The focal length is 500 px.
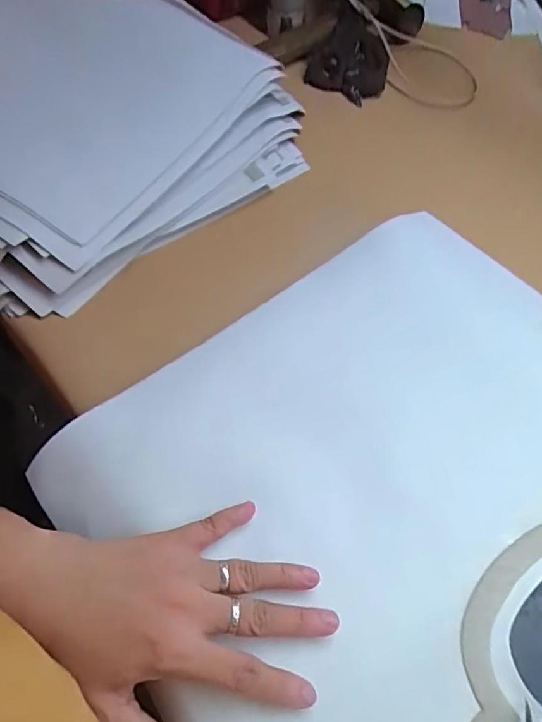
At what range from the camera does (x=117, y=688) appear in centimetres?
24.6

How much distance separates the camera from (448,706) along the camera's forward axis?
257 millimetres

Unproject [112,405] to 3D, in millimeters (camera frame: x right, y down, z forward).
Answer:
(-108, 31, 336)

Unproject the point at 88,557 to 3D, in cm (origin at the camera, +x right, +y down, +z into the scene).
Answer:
(-9.9, 10.7, 26.5)

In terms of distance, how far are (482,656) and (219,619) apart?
149 mm

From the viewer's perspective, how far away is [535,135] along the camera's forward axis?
0.565 meters

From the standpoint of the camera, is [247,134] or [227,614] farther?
[247,134]

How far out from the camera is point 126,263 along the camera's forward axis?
16.56 inches

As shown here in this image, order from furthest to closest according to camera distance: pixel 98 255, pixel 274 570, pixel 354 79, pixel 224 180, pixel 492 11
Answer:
pixel 492 11
pixel 354 79
pixel 224 180
pixel 98 255
pixel 274 570

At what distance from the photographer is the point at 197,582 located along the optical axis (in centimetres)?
26.9

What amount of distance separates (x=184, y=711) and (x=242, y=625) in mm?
54

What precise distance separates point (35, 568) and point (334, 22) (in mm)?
582

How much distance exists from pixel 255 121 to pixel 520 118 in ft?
0.976

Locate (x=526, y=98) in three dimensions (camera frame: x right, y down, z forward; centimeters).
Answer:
(27.2, -27.9, 55.6)

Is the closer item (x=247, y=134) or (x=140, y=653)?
(x=140, y=653)

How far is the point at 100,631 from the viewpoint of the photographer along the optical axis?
238 mm

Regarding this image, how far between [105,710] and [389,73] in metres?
0.601

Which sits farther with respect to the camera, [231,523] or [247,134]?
[247,134]

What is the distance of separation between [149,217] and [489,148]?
39.1cm

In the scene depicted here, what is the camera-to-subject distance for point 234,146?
46.7 cm

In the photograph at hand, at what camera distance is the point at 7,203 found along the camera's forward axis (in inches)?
14.67

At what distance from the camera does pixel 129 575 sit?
0.837ft

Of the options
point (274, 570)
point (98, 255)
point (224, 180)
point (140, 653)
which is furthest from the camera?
point (224, 180)
